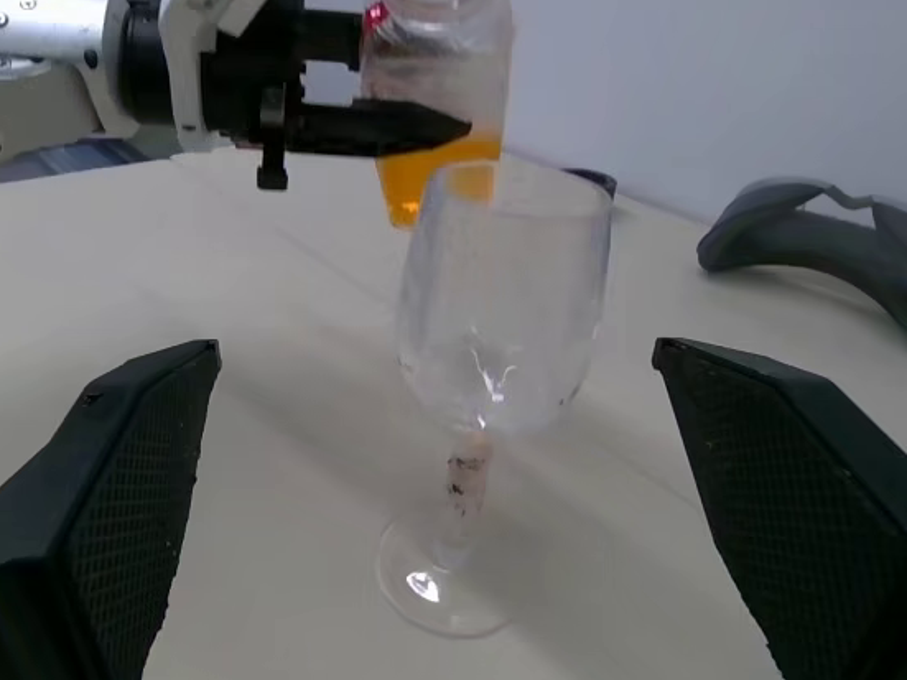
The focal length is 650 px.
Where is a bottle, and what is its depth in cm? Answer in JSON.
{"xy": [437, 28], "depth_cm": 25.5}
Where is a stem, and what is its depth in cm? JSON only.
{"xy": [469, 460], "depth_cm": 23.7}
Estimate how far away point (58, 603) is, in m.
0.06
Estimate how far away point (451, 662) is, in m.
0.25
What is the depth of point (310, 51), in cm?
26.0
